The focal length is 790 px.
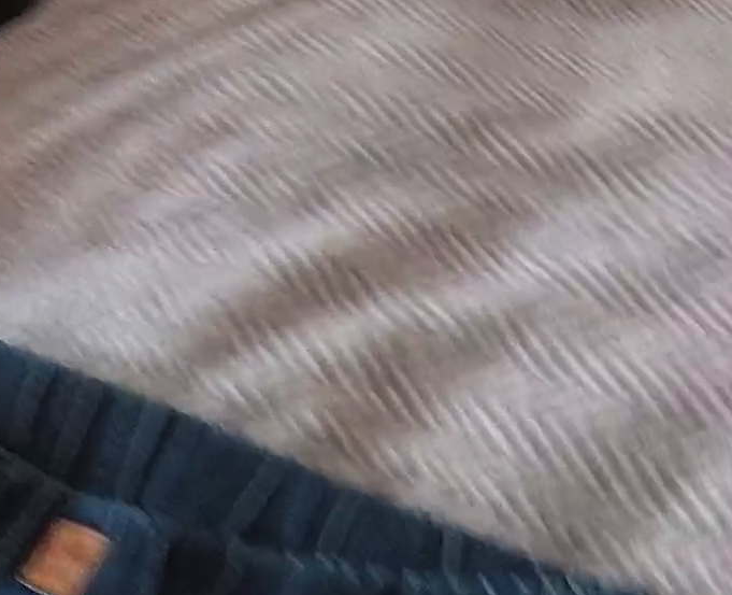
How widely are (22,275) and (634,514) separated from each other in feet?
0.796

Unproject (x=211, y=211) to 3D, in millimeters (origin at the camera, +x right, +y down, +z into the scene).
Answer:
(-57, -33, 296)

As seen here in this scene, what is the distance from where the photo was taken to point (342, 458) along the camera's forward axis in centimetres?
23.2

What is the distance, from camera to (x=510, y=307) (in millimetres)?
252

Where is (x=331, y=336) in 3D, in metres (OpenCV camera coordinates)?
(-0.011, 0.012, 0.257)

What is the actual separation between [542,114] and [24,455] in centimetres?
21.9

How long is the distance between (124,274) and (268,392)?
0.264ft

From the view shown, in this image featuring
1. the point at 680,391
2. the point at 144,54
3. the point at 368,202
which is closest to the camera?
the point at 680,391

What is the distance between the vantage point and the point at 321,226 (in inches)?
11.11

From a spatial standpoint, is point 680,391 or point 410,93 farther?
point 410,93

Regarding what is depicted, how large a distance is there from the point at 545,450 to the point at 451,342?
0.046 m

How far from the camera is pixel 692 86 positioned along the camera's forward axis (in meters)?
0.288

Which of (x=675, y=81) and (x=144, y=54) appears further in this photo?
(x=144, y=54)

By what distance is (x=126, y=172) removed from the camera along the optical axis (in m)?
0.319

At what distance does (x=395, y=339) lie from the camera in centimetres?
25.3

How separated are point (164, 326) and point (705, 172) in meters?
0.197

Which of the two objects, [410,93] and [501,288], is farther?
[410,93]

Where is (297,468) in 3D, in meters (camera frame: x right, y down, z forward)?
(-0.019, 0.049, 0.224)

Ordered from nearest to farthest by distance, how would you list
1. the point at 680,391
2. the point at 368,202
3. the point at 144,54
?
the point at 680,391, the point at 368,202, the point at 144,54

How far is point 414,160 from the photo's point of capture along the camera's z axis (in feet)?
0.957

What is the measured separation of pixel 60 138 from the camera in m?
0.343

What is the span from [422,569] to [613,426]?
0.229 feet

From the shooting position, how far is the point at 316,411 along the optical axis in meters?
0.242
